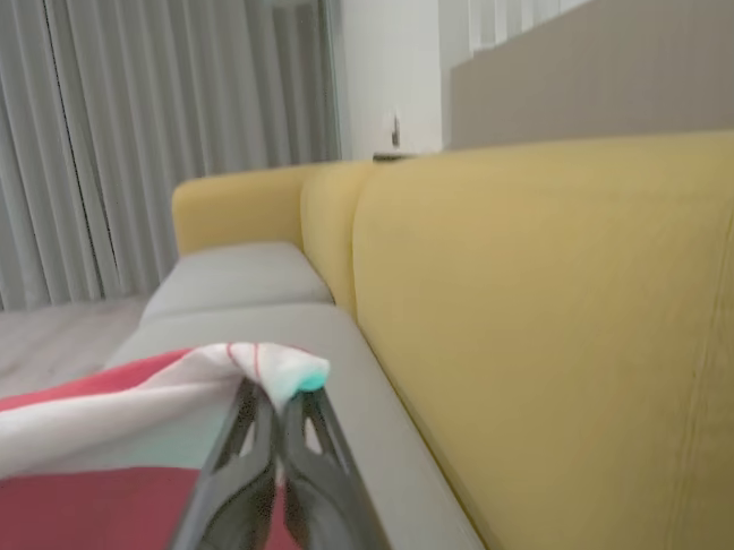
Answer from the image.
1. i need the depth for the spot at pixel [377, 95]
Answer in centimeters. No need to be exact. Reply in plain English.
The spot at pixel [377, 95] is at a depth of 228 cm.
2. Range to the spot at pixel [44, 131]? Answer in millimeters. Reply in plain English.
The estimated depth of the spot at pixel [44, 131] from the camera is 3061 mm.
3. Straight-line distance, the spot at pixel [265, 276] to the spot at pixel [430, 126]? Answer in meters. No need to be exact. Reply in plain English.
distance from the spot at pixel [265, 276] to the spot at pixel [430, 126] is roughly 0.66 m
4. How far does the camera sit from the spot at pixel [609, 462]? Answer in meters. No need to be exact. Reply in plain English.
The depth of the spot at pixel [609, 462] is 0.41 m.
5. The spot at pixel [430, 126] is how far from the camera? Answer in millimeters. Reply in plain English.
The spot at pixel [430, 126] sits 1700 mm from the camera.
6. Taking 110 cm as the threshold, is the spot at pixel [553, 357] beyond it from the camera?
no
